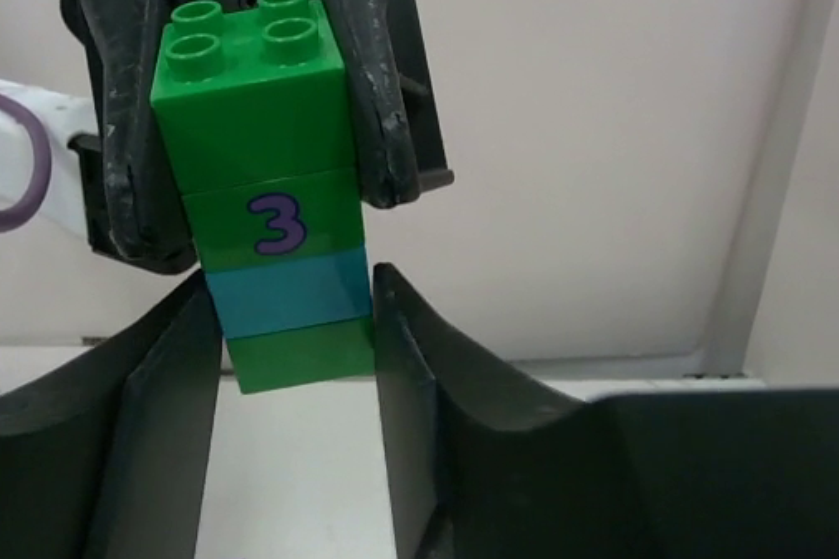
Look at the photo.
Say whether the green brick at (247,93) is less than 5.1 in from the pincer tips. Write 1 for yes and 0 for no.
1
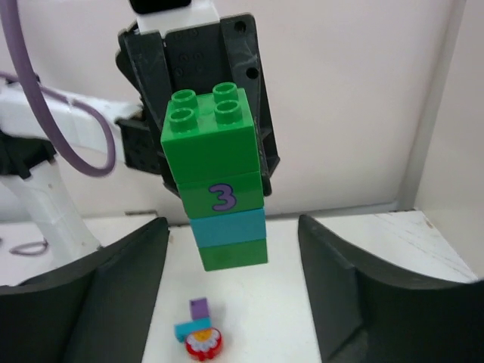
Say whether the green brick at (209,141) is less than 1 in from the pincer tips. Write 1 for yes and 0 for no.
0
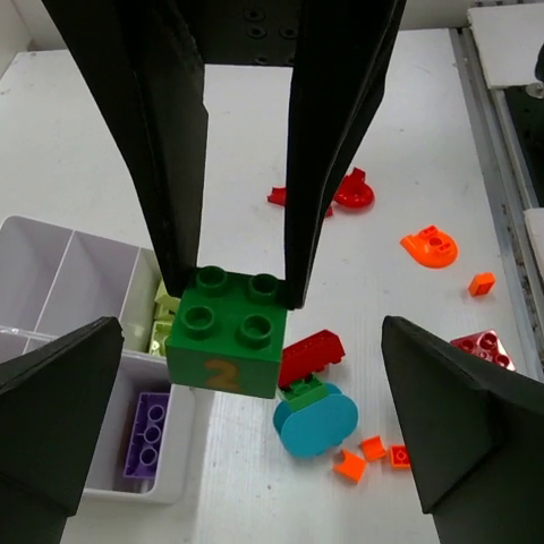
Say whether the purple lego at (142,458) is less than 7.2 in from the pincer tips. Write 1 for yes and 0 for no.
0
